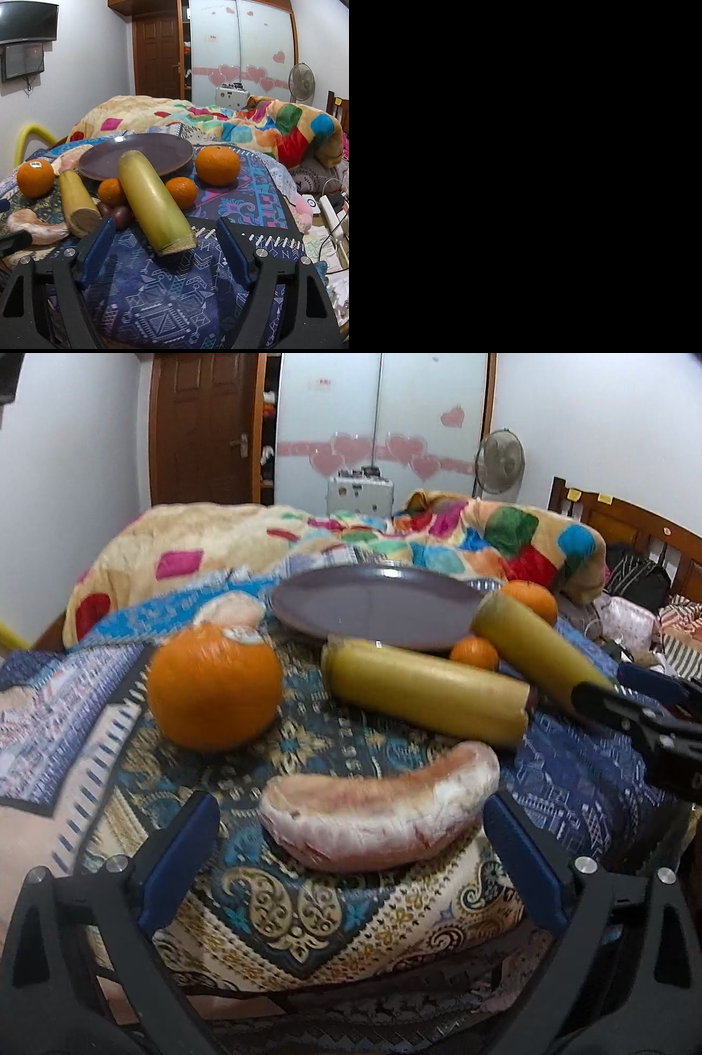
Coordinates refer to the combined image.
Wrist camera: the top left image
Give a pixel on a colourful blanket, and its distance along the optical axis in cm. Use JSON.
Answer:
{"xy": [249, 124], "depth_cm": 66.3}

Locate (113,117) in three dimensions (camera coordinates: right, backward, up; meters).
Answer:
(-0.275, -0.690, 0.264)

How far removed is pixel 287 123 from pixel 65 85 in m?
1.799

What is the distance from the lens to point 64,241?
12.6cm

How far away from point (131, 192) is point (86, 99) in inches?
76.42

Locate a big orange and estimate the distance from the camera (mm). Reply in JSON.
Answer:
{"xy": [34, 177], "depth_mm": 169}

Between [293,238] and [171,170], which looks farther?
[171,170]

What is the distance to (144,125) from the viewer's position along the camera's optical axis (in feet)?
2.022

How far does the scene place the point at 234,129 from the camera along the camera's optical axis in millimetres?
596

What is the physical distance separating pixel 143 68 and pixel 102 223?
9.800 feet

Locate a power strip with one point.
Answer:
(333,215)

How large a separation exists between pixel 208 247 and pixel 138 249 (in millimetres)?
62

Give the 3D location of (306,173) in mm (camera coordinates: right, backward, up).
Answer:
(495, -477, 6)

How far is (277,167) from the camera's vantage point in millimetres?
472

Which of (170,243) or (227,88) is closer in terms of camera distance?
(170,243)

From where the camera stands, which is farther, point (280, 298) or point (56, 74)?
point (56, 74)

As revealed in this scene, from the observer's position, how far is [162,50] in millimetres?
2165

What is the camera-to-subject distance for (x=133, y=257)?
0.123m

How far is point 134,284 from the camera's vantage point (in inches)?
3.97

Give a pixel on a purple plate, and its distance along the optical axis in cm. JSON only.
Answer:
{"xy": [159, 153], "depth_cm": 29.4}

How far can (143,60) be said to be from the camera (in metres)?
2.308
